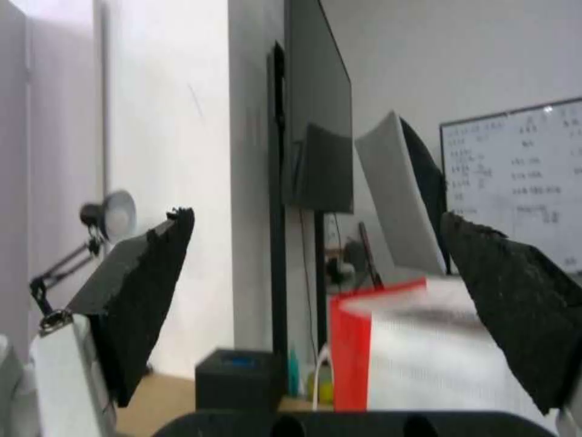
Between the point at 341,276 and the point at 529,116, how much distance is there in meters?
1.764

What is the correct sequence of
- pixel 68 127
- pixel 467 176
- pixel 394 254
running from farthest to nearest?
pixel 467 176, pixel 394 254, pixel 68 127

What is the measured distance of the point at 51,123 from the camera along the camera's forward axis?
3.721 ft

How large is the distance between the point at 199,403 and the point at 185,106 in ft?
2.216

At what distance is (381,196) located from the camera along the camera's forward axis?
1910 millimetres

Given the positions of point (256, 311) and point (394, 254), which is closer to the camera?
point (256, 311)

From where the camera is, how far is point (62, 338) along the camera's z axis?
0.069 metres

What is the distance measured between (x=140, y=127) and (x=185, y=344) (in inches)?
22.86

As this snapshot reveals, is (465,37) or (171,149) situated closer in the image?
(171,149)

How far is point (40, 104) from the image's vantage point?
45.49 inches

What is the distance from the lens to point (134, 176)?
104.5cm

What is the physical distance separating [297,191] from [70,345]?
0.786 m

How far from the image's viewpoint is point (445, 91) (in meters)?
2.665

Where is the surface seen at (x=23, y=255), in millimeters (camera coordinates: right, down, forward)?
(-1046, 105, 1137)

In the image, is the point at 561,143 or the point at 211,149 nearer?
the point at 211,149

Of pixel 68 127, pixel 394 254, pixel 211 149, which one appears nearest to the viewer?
pixel 211 149

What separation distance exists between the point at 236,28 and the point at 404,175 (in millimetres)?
1051

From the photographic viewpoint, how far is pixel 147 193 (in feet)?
3.362

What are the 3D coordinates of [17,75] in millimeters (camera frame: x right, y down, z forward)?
(-1056, -413, 1121)

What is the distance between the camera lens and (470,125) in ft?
8.020

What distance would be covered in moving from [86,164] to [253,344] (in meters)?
0.781

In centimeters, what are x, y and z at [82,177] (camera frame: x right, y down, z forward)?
(-77.8, -11.6, 107.9)

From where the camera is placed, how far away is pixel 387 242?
202.8cm
